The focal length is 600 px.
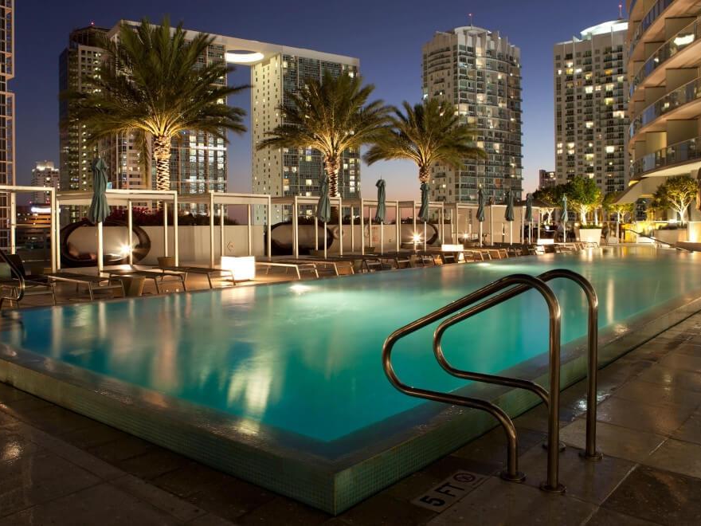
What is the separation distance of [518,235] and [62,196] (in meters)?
28.2

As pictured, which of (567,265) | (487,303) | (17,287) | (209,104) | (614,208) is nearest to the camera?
(487,303)

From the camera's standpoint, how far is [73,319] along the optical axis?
7.20 m

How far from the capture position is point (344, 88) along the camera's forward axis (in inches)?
1001

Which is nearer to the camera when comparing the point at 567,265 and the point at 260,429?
the point at 260,429

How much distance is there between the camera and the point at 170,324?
24.0 feet

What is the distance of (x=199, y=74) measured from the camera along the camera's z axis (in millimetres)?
21087

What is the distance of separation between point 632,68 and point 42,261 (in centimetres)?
4183

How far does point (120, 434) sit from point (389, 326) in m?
4.85

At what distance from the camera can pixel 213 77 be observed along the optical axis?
70.7 ft

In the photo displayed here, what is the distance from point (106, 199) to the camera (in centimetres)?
1258

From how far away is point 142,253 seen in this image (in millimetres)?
17440

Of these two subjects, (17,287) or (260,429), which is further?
(17,287)

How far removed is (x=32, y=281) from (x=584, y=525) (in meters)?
9.08

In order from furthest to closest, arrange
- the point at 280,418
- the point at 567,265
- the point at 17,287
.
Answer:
the point at 567,265 → the point at 17,287 → the point at 280,418

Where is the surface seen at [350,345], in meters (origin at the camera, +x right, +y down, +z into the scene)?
(0.00, 0.93, 6.76)

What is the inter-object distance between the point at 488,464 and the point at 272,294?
24.3ft

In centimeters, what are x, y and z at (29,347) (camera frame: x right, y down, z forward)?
(-312, 82, 568)

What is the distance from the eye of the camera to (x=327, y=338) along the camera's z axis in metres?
7.12

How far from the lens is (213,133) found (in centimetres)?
2326

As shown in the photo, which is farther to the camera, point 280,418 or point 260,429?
point 280,418

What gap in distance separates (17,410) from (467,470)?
2.91m

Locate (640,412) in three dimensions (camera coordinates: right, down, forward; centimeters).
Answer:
(184, 95, 390)
